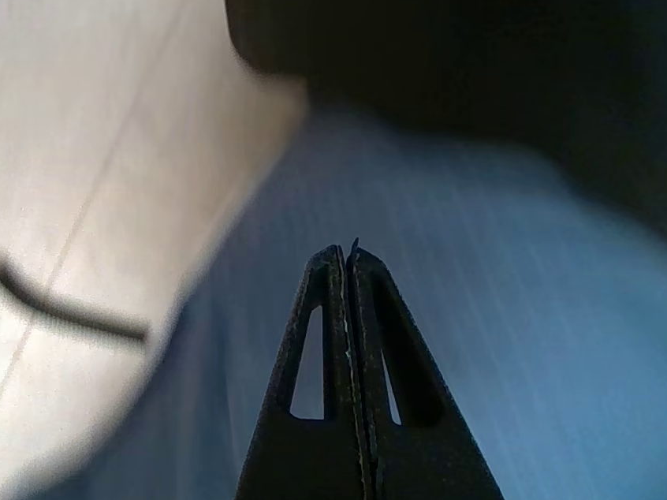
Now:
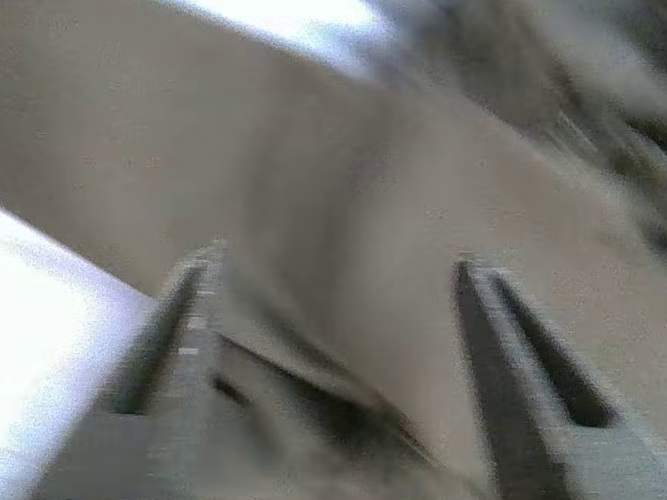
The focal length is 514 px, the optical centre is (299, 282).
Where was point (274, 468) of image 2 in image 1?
out of view
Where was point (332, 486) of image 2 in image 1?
out of view
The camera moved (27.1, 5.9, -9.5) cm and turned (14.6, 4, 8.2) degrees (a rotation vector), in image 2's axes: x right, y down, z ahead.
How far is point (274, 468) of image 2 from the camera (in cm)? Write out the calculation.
Match in image 1: out of view, so can't triangulate
Depth ≈ 28.9 cm
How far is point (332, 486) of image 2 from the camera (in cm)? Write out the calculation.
Match in image 1: out of view, so can't triangulate
Depth ≈ 29.1 cm
